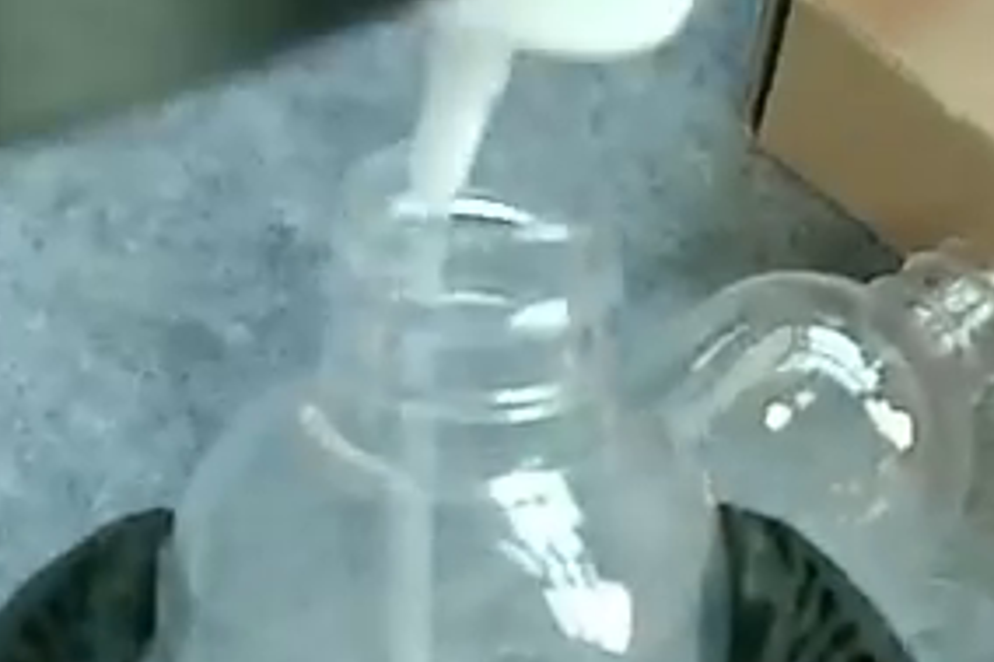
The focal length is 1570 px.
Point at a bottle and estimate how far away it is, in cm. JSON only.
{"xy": [442, 611], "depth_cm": 11.6}
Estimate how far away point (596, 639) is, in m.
0.116
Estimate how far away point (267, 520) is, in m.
0.117
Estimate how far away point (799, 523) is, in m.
0.221
